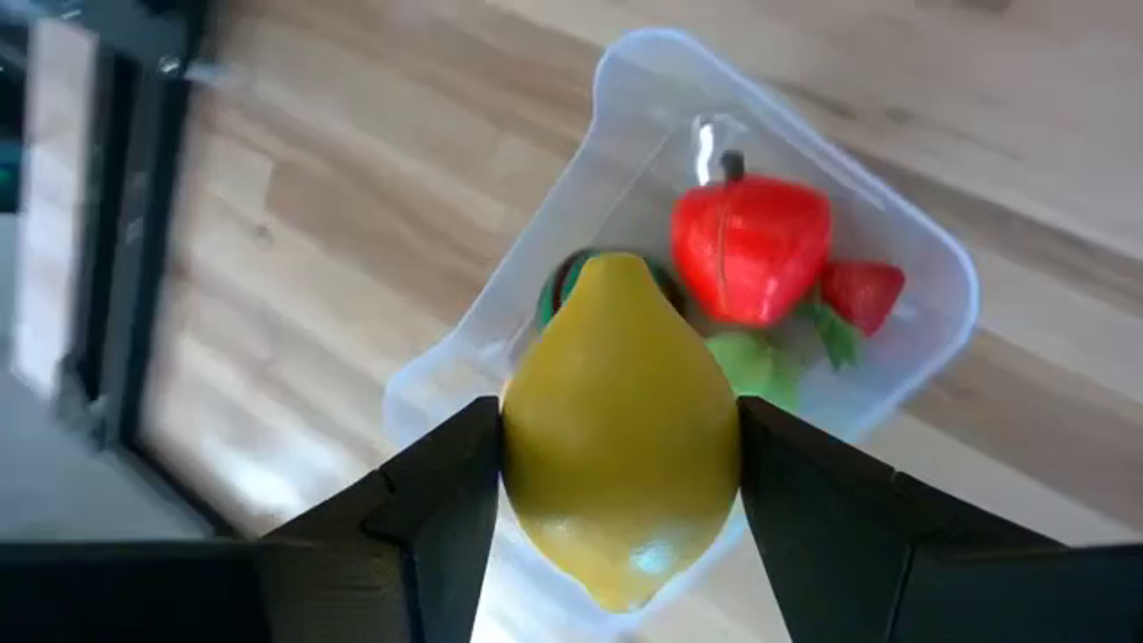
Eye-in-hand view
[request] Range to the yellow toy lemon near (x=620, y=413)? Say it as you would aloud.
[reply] Nine centimetres.
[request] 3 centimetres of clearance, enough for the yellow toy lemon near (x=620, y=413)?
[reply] No.
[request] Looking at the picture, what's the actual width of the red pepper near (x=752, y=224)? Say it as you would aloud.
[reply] Six centimetres.
